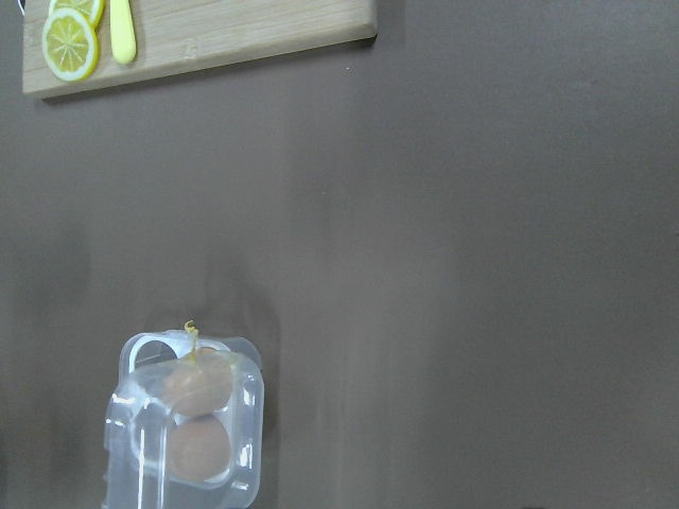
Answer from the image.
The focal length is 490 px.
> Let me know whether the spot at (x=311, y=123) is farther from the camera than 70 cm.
No.
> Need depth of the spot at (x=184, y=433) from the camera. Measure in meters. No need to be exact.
~0.32 m.
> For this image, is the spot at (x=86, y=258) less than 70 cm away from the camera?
Yes.
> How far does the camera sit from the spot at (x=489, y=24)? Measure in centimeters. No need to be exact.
~31 cm.
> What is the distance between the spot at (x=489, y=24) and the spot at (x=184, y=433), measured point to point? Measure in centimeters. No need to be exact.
~33 cm.
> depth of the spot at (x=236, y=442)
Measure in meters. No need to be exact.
~0.32 m.
